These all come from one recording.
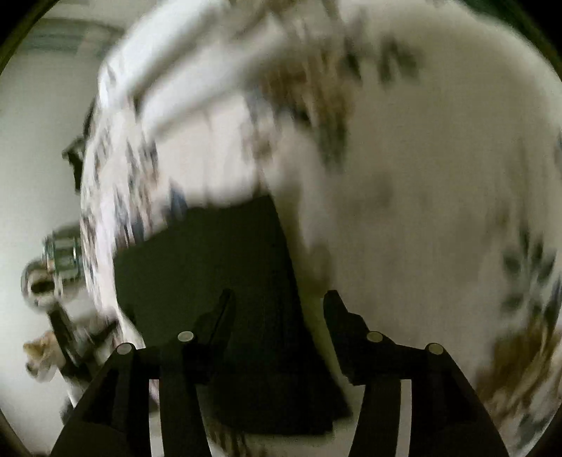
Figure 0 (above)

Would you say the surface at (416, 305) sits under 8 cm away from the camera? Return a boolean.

False

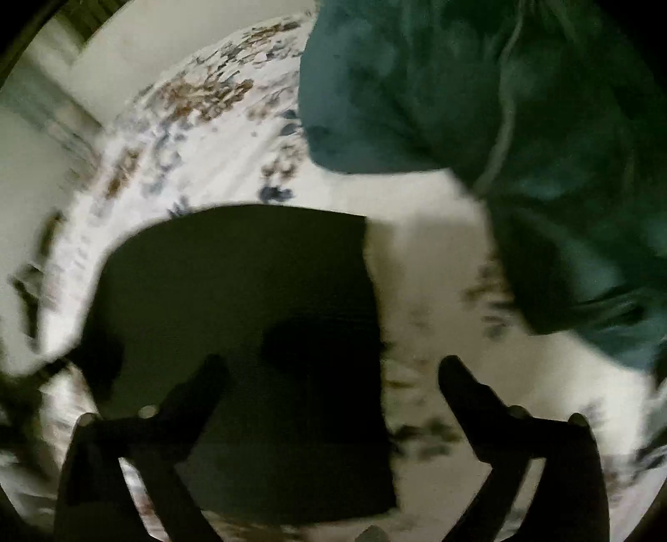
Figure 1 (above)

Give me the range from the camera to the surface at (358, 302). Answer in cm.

25.8 cm.

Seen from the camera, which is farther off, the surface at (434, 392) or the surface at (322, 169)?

The surface at (322, 169).

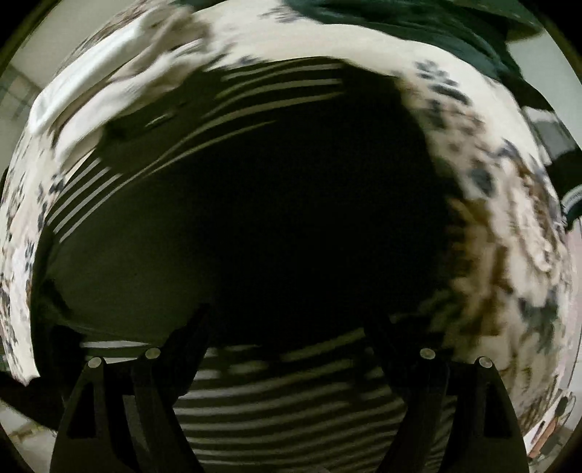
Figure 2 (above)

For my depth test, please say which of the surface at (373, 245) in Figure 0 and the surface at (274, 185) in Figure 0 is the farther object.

The surface at (274, 185) in Figure 0.

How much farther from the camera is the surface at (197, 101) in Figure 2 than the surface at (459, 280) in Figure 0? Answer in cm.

5.6 cm.

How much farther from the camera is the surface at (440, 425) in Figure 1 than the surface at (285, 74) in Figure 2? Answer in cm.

6.1 cm.

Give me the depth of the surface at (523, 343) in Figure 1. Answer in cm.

21.8 cm.

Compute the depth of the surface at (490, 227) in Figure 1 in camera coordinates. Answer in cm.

24.9 cm.

